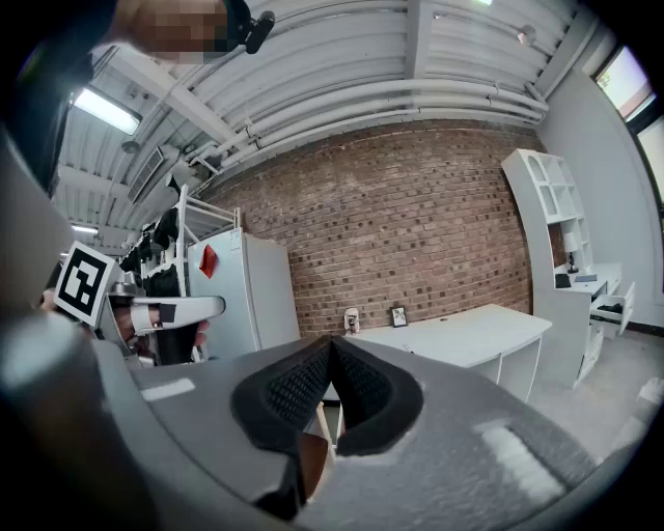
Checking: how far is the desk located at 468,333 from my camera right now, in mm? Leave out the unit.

648

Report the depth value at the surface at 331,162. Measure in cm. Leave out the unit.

124.4

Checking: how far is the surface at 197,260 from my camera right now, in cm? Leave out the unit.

76.8

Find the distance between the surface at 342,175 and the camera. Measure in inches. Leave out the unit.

47.9

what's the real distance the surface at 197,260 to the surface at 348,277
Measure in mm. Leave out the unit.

1015

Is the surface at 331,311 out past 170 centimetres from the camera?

no

